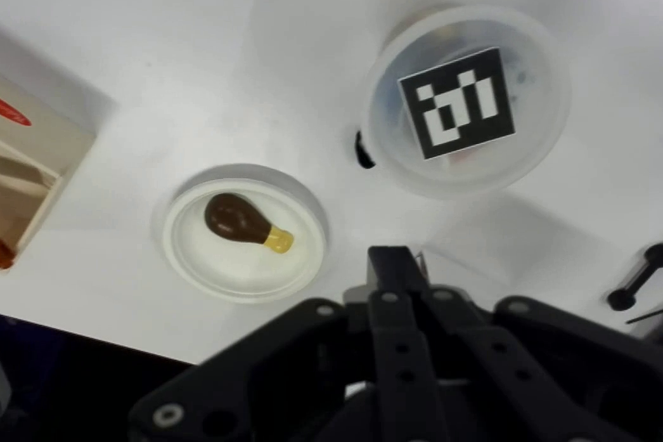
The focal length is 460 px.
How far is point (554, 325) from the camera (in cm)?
11.2
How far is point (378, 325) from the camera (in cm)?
11.0
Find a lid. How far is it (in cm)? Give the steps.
Location: (457, 35)
Opposite edges: (362, 121), (569, 80)
Span in pixels = sqrt((569 - 362)^2 + (121 - 80)^2) = 211 px
Actual span ≈ 11.8 cm
Depth = focal length * actual span / span in pixels = 460 * 11.8 / 211 = 25.7 cm
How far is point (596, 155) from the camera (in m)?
0.38
